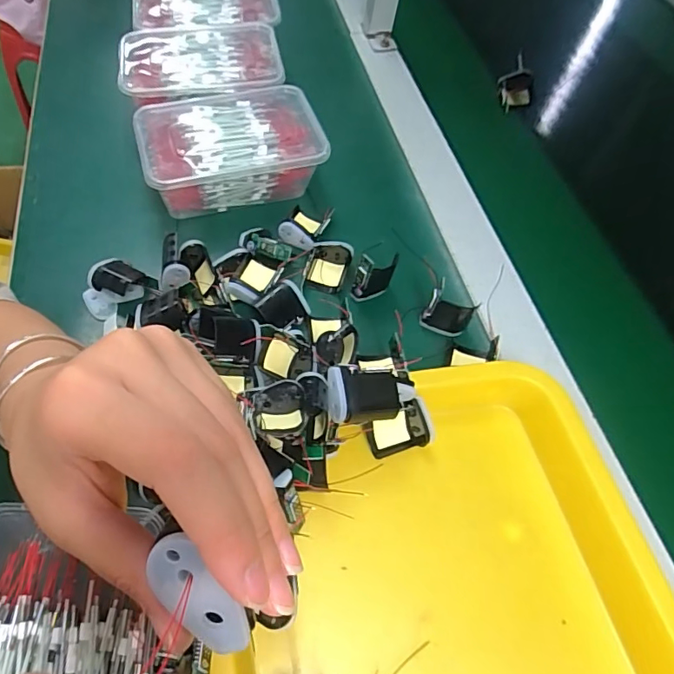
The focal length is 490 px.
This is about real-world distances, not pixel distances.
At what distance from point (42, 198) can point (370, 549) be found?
43.3 cm

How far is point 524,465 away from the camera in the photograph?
1.220 feet

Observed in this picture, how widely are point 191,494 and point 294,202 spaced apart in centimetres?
41.1

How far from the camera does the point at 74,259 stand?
41.6 centimetres

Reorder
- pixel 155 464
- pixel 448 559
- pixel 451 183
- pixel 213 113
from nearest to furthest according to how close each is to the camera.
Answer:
1. pixel 155 464
2. pixel 448 559
3. pixel 213 113
4. pixel 451 183

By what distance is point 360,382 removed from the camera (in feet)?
1.074

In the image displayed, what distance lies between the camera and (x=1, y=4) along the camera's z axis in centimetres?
97.9

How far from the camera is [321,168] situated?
0.523 m

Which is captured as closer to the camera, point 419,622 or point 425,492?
point 419,622

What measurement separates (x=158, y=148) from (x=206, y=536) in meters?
0.404

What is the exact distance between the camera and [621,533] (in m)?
0.340

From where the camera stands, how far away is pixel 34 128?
492 millimetres

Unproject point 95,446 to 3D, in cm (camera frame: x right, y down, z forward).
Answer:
(-6.1, 2.8, 11.4)

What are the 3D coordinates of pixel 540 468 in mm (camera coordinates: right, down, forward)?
(134, 93, 373)

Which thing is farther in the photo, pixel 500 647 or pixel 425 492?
pixel 425 492

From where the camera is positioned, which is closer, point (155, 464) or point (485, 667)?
point (155, 464)

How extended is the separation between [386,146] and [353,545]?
413 millimetres

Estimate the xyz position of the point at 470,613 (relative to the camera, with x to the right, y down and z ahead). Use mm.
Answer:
(76, 169, 316)

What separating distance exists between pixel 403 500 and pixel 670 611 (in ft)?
0.498

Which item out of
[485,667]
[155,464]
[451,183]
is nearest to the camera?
[155,464]

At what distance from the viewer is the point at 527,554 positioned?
1.125 feet

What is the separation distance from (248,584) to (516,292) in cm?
38.8

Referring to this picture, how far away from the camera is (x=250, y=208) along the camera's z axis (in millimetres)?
476
